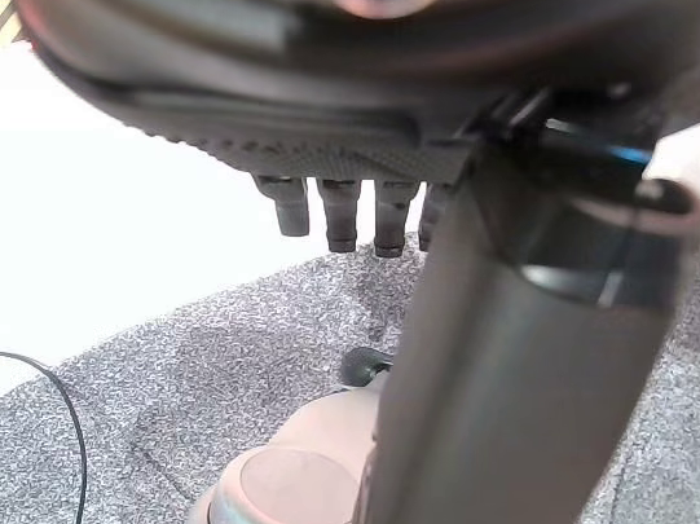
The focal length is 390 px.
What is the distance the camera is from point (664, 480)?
18.43 inches

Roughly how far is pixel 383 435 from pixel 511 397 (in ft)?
0.10

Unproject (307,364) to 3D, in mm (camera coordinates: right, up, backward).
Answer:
(-55, -132, -498)

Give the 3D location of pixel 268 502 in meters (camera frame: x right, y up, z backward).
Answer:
(-0.037, -0.111, -0.176)

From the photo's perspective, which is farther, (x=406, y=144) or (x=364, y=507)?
(x=364, y=507)

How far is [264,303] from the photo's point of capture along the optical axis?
1.669ft

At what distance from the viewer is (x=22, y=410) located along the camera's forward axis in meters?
0.50

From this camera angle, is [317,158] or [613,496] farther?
[613,496]

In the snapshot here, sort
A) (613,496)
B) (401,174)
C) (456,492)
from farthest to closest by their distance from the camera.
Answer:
(613,496) > (401,174) > (456,492)

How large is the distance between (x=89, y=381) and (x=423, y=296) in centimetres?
57.1

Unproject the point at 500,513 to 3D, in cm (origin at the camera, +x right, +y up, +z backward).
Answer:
(2.6, -4.3, -6.5)

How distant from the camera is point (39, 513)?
48.0cm

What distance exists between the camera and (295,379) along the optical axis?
49.5cm

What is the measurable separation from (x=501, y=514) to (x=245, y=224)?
496 mm

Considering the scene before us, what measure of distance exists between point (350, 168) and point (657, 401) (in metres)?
0.59

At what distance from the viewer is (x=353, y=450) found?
22.8cm

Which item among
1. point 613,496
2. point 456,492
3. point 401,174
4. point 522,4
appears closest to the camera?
point 522,4

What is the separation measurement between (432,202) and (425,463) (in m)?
0.11

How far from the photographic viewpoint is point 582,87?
2.09 inches

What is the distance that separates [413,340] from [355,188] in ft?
0.42

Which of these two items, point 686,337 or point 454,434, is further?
point 686,337

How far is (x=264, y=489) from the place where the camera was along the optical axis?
7.20 inches

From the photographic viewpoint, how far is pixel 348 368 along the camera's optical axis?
49.1cm
